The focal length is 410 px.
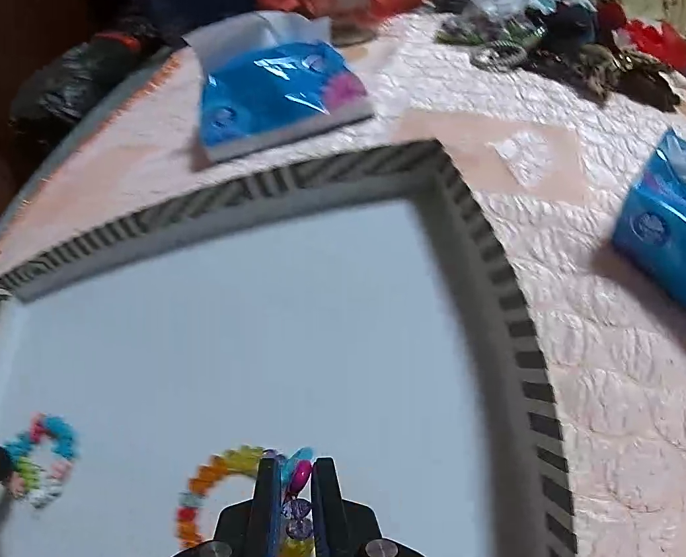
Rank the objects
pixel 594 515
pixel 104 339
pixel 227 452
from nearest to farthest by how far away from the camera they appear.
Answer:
pixel 594 515 < pixel 227 452 < pixel 104 339

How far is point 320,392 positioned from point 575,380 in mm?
115

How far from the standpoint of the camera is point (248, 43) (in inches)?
10.89

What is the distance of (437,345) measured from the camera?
0.571 ft

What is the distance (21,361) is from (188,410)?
162 mm

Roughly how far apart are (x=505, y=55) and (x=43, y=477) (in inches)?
20.64

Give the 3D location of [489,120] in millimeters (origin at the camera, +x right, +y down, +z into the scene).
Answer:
(115, -127, 287)

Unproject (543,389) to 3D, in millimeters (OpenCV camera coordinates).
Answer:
(68, 33, 121)

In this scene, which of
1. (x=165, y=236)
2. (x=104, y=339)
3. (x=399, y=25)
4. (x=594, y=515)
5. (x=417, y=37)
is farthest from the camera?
(x=399, y=25)

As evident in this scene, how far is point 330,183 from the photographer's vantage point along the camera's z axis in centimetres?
22.7

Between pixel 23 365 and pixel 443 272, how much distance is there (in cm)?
27.8

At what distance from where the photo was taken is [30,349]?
8.82 inches

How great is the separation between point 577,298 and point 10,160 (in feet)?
3.222

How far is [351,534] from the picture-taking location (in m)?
0.075

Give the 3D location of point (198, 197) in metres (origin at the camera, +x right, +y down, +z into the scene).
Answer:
(-0.081, -0.049, 0.224)

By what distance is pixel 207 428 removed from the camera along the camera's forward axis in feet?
0.546

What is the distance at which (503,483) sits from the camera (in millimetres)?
130

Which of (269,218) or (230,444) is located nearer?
(230,444)

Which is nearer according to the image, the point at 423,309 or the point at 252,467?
the point at 252,467

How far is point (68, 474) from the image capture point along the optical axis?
16.0cm

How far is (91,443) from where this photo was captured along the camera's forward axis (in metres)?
0.170

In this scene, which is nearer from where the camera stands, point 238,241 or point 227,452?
point 227,452
